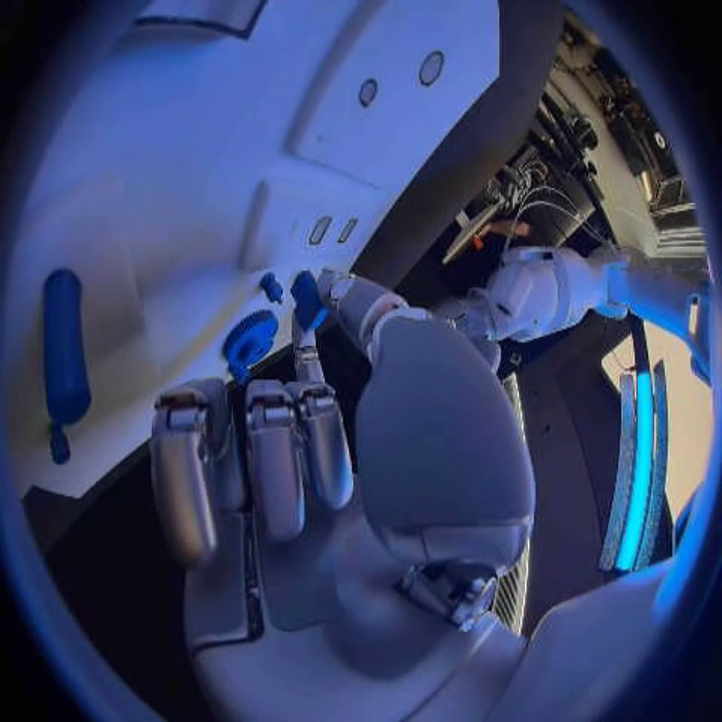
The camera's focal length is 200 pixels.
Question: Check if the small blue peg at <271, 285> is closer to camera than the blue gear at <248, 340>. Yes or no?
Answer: Yes

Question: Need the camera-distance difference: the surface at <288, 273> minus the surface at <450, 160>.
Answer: Roughly -3.0 cm

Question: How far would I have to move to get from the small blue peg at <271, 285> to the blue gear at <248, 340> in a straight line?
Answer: Roughly 5.4 cm

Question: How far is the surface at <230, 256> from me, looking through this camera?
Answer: Roughly 10.3 cm

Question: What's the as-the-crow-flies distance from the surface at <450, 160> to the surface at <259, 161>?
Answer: Roughly 24.7 cm

